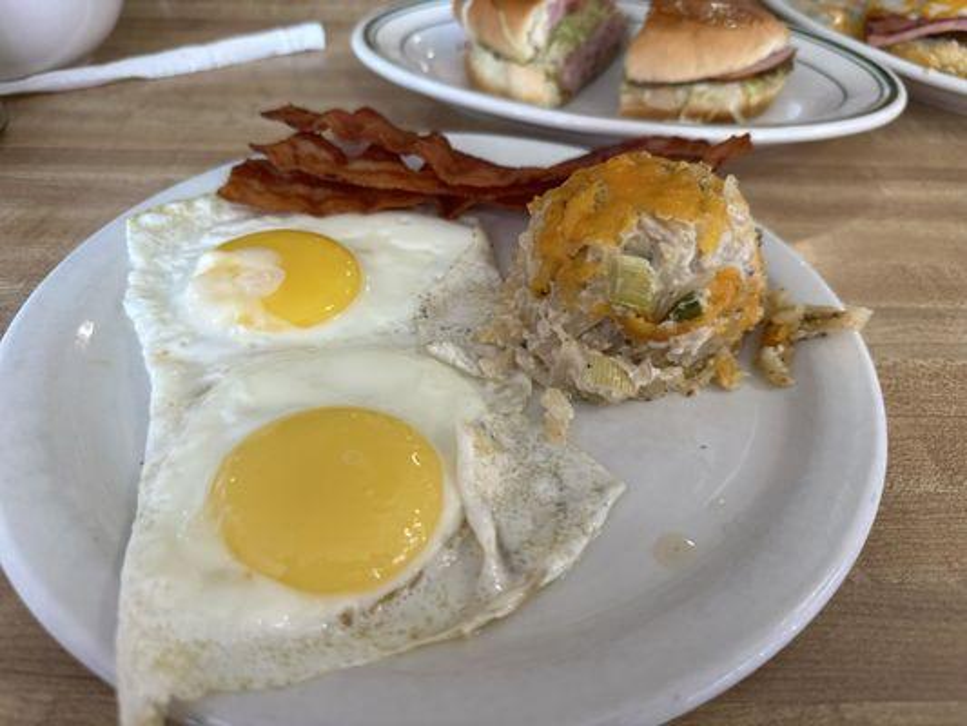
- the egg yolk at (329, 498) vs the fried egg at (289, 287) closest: the egg yolk
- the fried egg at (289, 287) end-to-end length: 9.9 centimetres
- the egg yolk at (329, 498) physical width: 5.0 centimetres
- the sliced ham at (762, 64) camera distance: 42.5 centimetres
